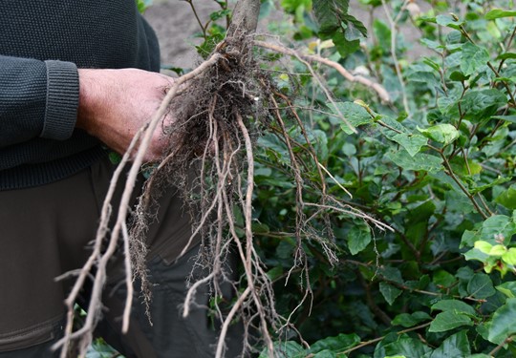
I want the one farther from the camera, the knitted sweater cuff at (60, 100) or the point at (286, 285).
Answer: the point at (286, 285)
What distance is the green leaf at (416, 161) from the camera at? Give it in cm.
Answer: 122.4 cm
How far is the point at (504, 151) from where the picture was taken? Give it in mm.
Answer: 1586 mm
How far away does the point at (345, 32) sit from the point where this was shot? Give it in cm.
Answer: 143.7 cm
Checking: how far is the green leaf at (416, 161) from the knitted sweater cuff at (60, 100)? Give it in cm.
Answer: 44.9 cm
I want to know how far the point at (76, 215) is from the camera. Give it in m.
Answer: 1.361 m
